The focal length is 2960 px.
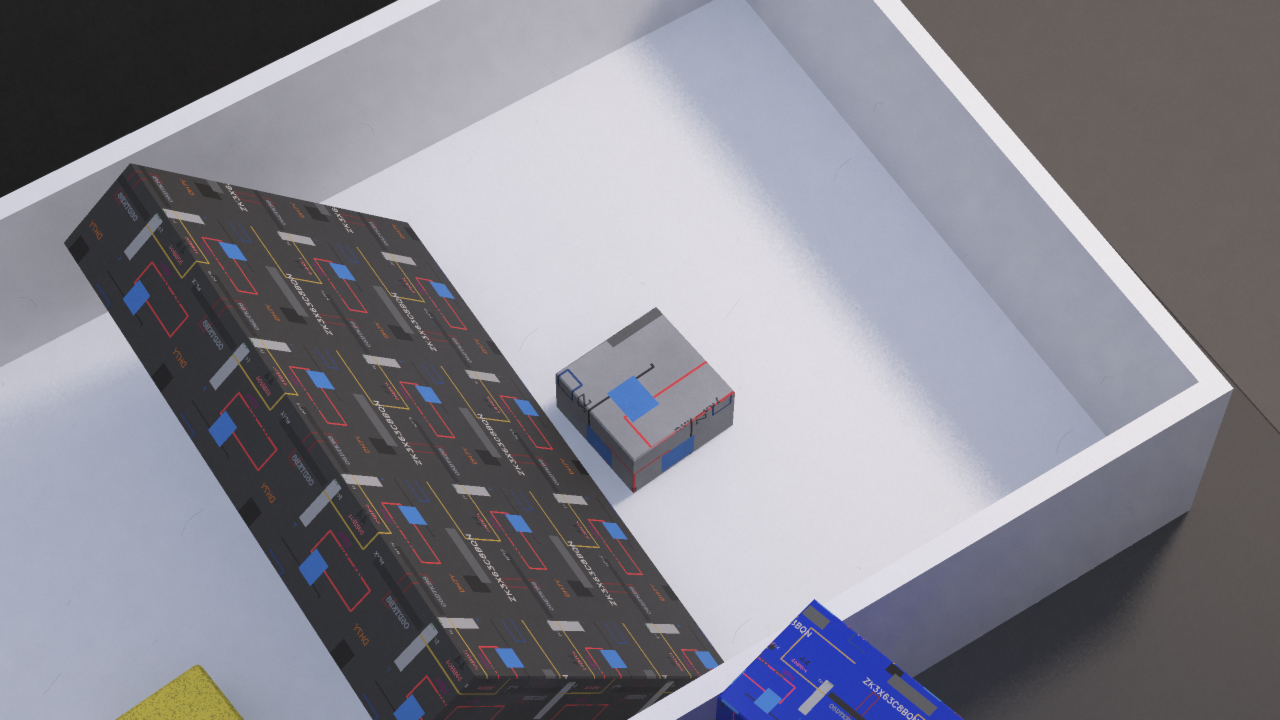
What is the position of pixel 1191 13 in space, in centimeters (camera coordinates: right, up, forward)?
(50.5, 31.7, 271.5)

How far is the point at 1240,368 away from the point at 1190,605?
111.2 centimetres

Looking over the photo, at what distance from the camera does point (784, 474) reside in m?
1.48

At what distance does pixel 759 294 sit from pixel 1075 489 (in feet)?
0.80

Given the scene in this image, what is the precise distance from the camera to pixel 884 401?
1.50 m

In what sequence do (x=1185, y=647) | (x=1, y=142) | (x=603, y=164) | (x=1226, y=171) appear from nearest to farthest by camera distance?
(x=1185, y=647)
(x=603, y=164)
(x=1, y=142)
(x=1226, y=171)

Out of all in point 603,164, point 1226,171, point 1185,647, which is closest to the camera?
point 1185,647

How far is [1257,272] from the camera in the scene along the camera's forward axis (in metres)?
2.57

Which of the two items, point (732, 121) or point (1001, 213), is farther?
point (732, 121)

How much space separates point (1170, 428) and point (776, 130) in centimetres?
31.9

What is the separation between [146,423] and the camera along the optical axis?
148.8 centimetres

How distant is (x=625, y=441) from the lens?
1445mm

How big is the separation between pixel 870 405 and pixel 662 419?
114mm

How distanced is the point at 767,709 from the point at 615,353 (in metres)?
0.33

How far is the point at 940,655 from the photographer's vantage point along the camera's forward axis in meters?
1.42

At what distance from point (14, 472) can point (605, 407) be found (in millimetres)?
296

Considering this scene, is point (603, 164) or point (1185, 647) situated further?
point (603, 164)

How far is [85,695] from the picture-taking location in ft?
4.63

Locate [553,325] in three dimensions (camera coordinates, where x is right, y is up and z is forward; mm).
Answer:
(-44, 18, 1519)

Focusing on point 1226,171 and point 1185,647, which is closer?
point 1185,647

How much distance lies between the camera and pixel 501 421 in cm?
141.1

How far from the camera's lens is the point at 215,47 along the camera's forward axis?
2.02 meters

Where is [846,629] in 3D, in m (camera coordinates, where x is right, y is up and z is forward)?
(0.084, -0.109, 1.199)
